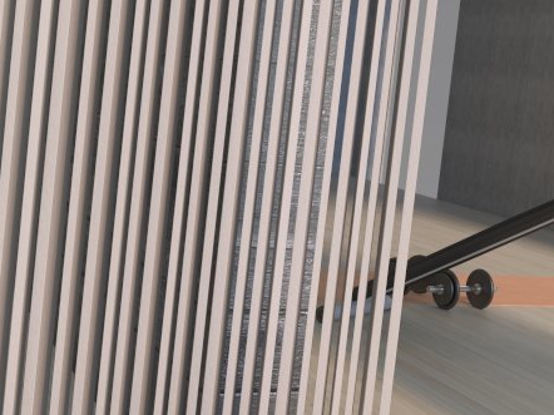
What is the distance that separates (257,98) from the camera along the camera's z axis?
1599 millimetres

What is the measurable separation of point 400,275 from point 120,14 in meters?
0.59

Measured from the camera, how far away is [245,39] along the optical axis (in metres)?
1.58

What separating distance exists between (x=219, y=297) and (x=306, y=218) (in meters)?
0.17

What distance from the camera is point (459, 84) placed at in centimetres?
948

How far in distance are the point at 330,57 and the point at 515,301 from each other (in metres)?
3.18

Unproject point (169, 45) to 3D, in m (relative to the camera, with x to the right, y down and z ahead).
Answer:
(-0.15, -0.22, 1.54)

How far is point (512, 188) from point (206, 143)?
289 inches

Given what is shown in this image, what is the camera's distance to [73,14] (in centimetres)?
149

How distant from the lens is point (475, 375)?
12.1 feet

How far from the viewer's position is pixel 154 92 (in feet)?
5.15

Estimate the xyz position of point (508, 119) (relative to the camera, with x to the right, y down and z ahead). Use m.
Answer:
(1.85, -0.70, 8.76)

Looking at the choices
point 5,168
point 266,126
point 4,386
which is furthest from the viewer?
point 266,126

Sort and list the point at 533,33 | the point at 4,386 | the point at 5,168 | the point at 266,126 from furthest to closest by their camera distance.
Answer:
the point at 533,33, the point at 266,126, the point at 4,386, the point at 5,168

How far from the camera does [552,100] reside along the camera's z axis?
8238 mm

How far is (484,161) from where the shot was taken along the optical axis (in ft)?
29.7

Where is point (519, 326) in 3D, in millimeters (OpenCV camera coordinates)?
(999, 490, 4557)

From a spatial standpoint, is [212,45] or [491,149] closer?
[212,45]

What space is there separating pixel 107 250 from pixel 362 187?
39 cm

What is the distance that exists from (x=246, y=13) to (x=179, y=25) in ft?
0.32

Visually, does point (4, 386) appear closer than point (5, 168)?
No

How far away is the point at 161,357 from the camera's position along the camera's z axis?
5.26 ft

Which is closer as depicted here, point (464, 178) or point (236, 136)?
point (236, 136)
